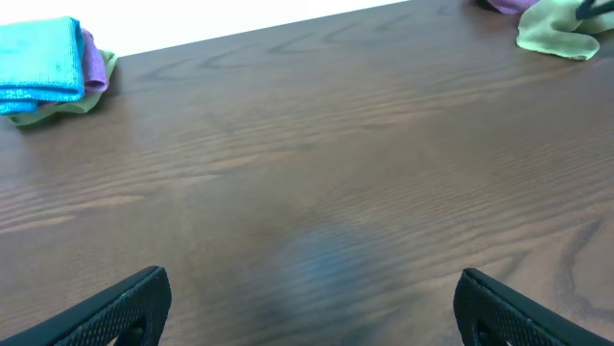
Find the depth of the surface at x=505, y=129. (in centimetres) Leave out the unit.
34.2

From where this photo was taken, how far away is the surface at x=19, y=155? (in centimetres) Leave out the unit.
35.4

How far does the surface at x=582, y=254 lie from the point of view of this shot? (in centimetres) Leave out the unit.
23.6

